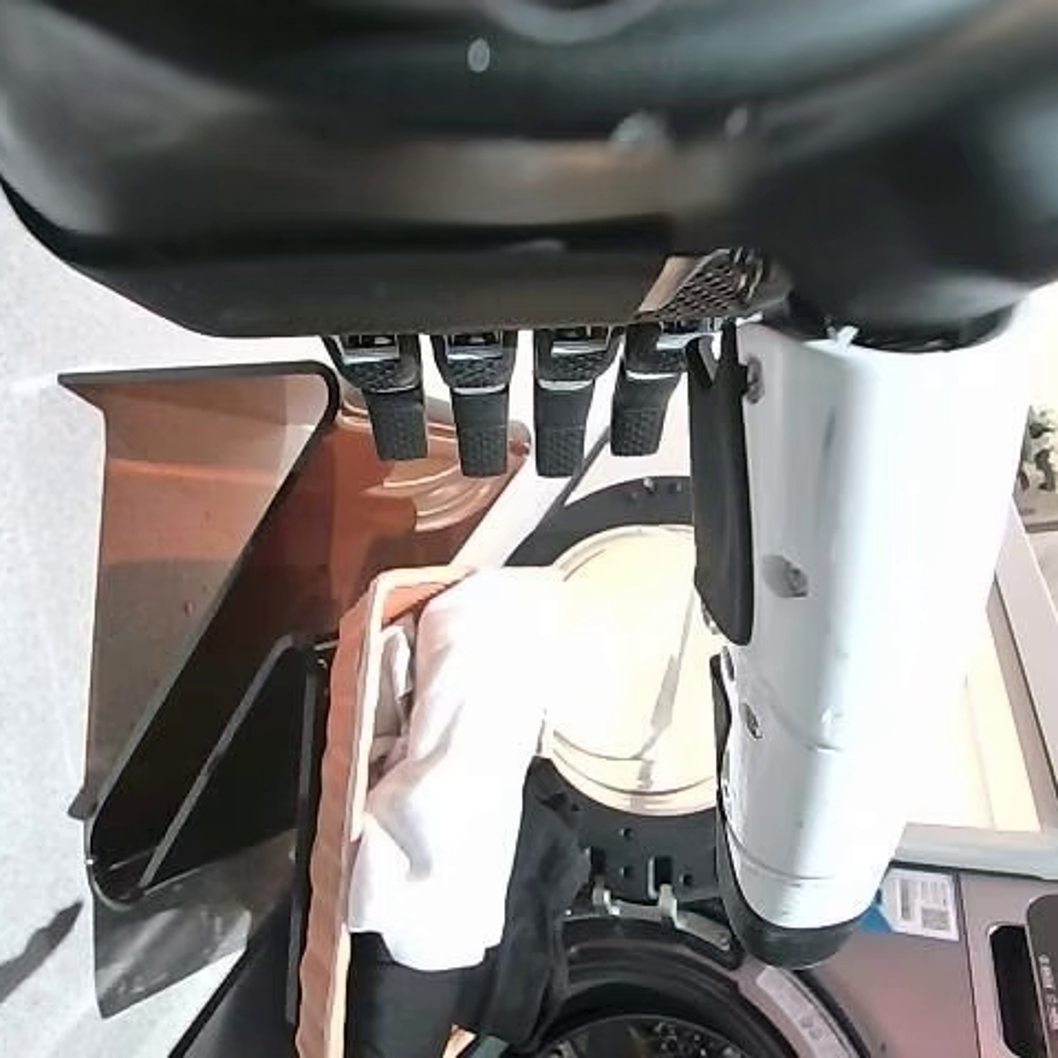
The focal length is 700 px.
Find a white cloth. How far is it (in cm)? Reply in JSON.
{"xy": [435, 860], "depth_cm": 39.1}
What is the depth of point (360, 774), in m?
0.435
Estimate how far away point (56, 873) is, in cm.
58.3
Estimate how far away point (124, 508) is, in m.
0.656
